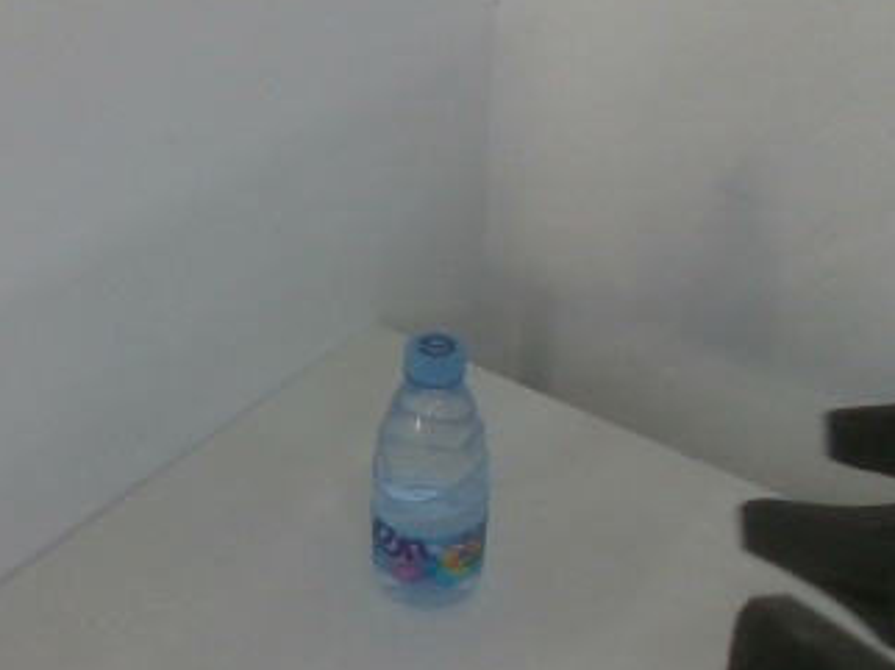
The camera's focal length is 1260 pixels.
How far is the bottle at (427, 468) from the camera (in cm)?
66.3
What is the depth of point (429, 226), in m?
0.976
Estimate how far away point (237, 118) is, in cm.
77.3
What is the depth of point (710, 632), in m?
0.693
